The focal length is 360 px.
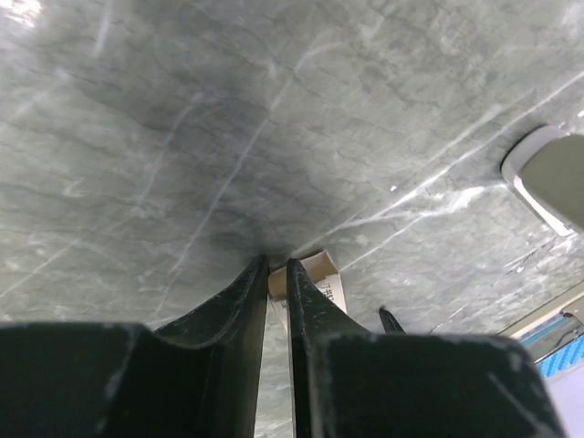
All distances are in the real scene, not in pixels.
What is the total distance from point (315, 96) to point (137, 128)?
0.172 feet

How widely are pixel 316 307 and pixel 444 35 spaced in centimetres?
9.2

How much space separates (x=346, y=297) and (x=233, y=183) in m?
0.103

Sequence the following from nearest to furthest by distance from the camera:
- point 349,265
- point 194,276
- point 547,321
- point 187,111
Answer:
point 187,111
point 194,276
point 349,265
point 547,321

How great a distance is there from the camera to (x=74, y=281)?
0.124 metres

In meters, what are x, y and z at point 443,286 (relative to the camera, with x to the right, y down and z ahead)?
(0.096, 0.041, 0.225)

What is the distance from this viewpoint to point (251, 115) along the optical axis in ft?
0.347

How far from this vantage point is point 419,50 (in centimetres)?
11.0

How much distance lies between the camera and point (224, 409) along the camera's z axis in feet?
0.210

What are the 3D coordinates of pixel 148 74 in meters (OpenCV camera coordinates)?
(-0.036, -0.037, 0.089)

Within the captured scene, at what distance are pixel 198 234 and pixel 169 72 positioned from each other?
58 millimetres

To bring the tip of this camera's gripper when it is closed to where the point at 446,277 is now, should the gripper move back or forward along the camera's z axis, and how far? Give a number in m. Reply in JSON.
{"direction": "forward", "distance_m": 0.070}

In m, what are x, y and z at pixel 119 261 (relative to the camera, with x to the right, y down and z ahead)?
(-0.060, 0.014, 0.125)

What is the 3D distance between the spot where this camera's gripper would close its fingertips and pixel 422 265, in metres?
0.093

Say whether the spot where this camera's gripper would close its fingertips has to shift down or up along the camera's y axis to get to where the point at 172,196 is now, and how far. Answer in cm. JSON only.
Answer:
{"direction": "up", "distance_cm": 2.6}

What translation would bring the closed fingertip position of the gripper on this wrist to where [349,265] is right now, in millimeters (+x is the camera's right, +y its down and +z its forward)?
(34, 4, 25)

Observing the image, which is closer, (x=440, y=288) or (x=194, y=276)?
(x=194, y=276)

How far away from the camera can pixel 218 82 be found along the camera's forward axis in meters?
0.096

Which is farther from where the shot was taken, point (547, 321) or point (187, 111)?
point (547, 321)

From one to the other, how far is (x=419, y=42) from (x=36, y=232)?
0.130 meters

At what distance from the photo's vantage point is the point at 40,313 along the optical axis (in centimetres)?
12.8

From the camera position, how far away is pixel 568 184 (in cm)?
12.9

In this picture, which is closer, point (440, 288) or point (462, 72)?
point (462, 72)

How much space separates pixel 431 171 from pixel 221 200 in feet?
0.289

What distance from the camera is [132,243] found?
0.122m

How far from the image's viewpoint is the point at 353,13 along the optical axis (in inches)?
3.79

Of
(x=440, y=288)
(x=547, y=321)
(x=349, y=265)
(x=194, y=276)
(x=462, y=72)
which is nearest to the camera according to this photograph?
(x=462, y=72)
